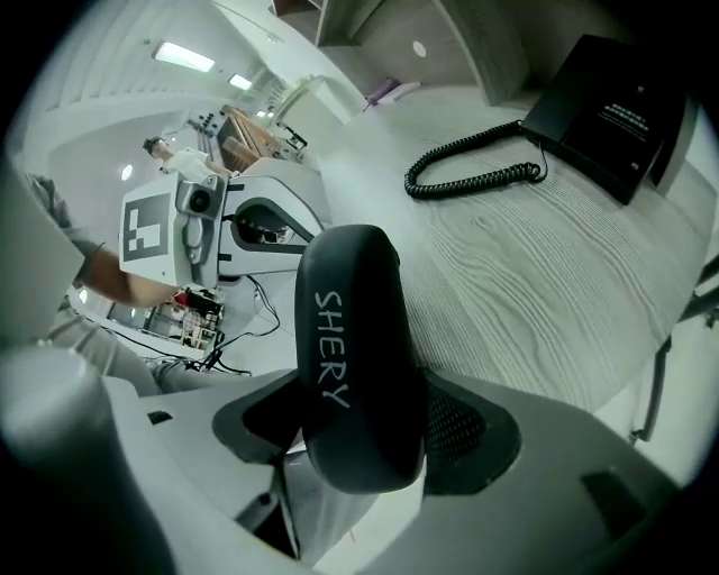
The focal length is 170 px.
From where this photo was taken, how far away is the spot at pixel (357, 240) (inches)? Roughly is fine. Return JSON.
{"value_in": 4}
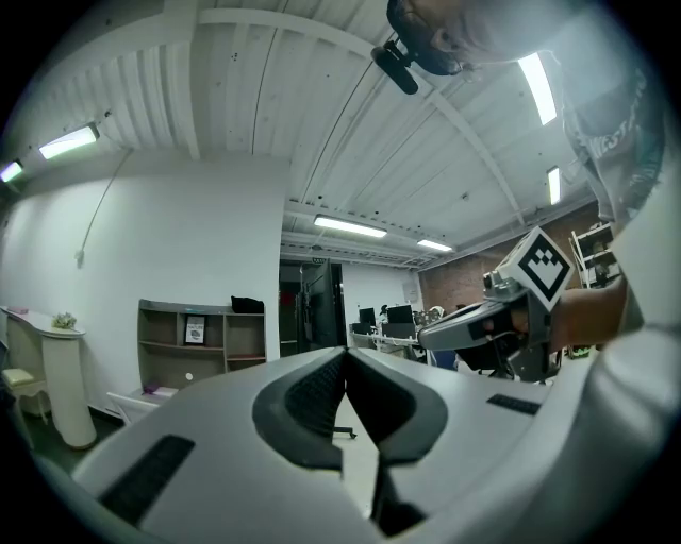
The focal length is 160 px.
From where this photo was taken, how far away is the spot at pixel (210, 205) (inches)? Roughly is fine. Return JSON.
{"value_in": 42}
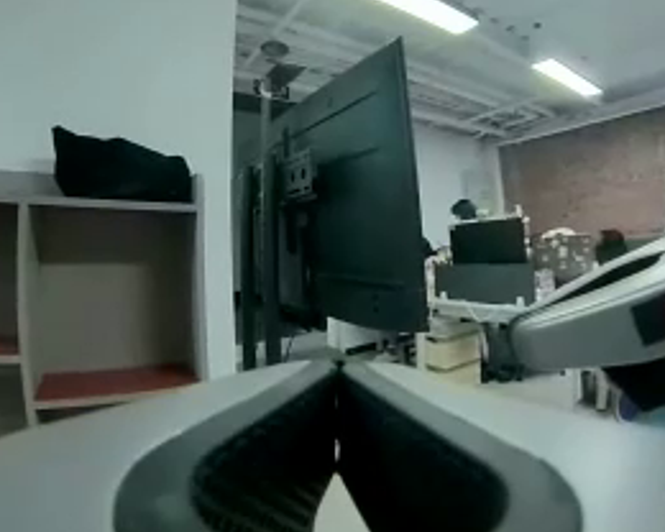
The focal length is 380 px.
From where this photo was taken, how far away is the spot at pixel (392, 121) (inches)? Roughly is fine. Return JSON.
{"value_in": 34}
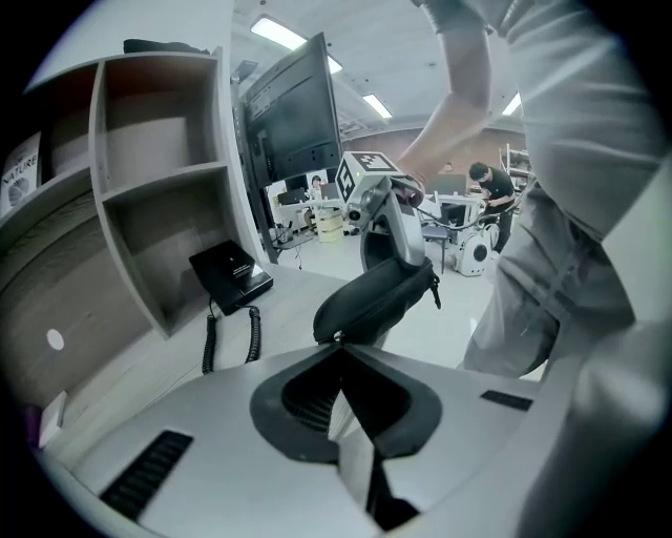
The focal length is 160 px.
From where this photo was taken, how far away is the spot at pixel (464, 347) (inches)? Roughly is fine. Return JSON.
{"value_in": 32}
